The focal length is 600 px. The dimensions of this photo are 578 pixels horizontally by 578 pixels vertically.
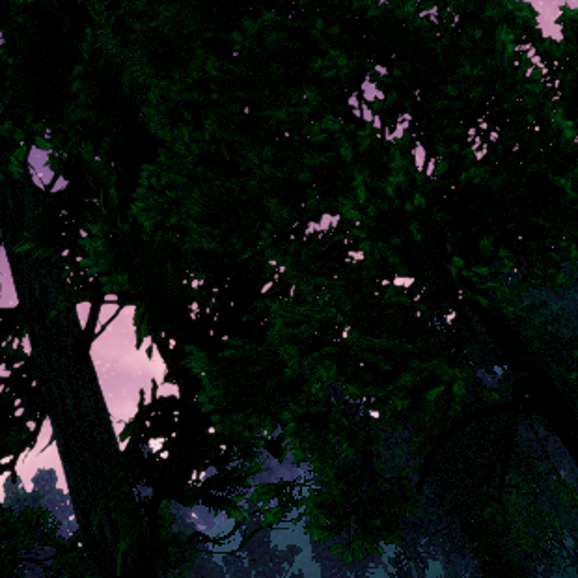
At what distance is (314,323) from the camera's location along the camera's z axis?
5282 mm

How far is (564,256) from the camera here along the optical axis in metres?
6.32

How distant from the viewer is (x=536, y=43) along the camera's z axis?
6.14 meters

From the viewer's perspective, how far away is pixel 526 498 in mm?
66193

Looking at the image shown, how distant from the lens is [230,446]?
14.8m

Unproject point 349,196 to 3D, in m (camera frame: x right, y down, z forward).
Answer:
(0.59, -0.91, 5.59)

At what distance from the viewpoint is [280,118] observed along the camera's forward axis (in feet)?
24.7

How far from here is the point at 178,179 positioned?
27.4 ft

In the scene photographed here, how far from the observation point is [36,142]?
26.3 ft

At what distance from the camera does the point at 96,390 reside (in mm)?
16851

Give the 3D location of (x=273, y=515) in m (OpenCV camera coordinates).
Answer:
(-0.14, 2.78, 7.94)
